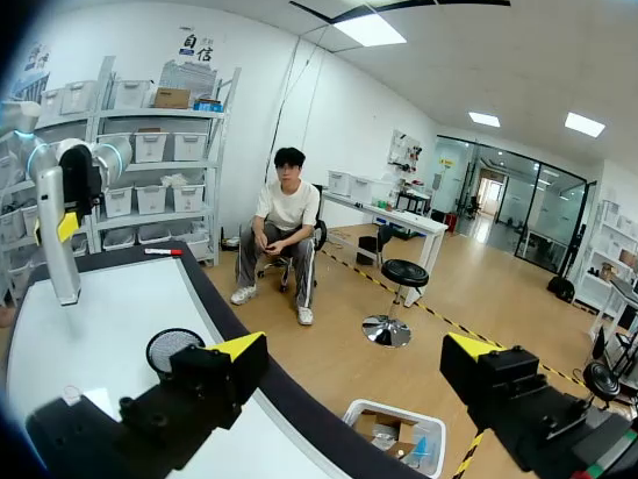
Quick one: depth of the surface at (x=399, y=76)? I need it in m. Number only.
3.082
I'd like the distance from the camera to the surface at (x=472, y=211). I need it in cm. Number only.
492.8
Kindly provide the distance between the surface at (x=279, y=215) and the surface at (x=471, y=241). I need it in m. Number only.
4.927
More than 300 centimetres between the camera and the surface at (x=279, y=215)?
No
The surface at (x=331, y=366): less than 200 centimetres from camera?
Yes
